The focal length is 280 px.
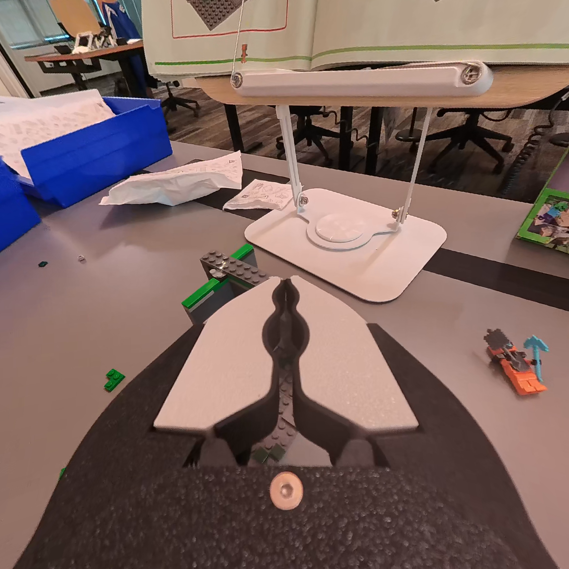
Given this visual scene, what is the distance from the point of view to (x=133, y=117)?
55.3cm

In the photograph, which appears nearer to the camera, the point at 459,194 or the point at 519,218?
the point at 519,218

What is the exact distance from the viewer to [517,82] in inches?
7.69

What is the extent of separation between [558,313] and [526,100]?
18.2cm

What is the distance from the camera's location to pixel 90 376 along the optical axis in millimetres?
253

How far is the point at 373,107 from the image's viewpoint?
1.703 m

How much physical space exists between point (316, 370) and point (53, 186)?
0.599 m

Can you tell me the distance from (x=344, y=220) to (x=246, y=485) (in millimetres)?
355

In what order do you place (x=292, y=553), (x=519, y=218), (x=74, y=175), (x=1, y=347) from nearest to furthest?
1. (x=292, y=553)
2. (x=1, y=347)
3. (x=519, y=218)
4. (x=74, y=175)

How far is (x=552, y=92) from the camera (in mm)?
192

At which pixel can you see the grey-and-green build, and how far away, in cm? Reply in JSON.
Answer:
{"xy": [228, 275], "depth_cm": 21.8}

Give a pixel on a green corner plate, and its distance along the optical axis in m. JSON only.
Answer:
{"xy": [113, 379], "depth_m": 0.243}

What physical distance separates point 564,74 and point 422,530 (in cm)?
27.7

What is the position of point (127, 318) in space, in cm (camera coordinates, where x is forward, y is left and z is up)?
(30.0, 17.1, -3.8)

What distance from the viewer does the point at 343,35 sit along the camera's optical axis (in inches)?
8.65

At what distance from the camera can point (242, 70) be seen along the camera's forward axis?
0.264m

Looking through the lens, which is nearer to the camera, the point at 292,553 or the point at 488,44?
the point at 292,553

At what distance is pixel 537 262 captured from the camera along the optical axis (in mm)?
296

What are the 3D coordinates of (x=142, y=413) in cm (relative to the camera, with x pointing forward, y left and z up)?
(6.5, 3.4, -3.1)
